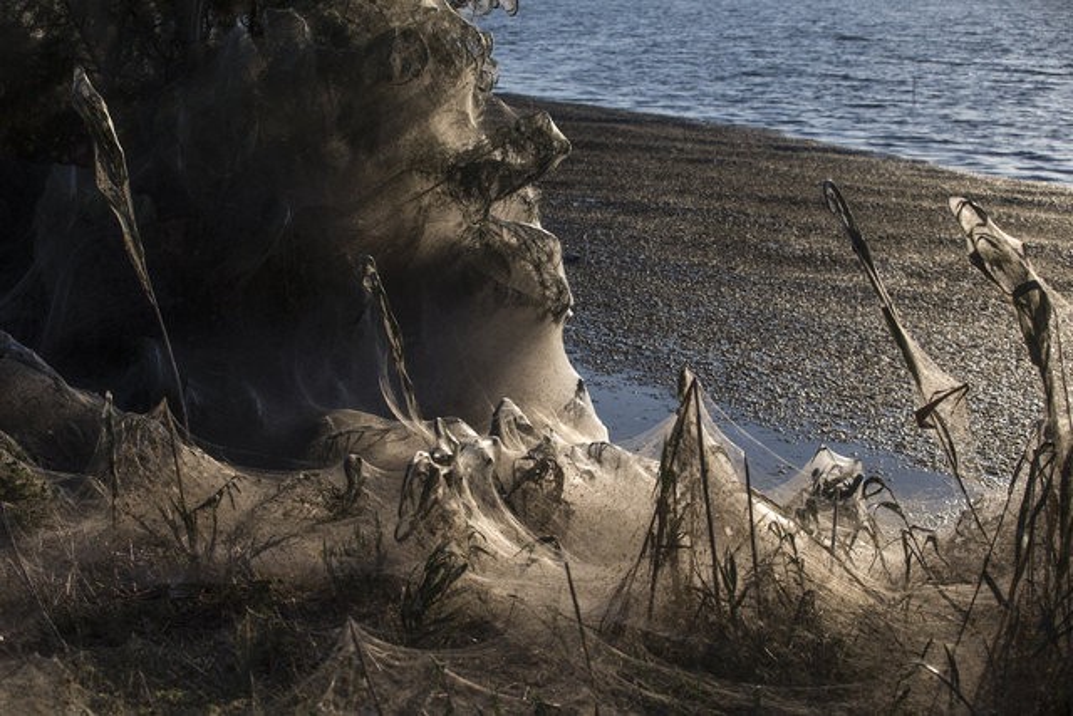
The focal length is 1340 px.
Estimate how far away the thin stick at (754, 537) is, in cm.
286.3
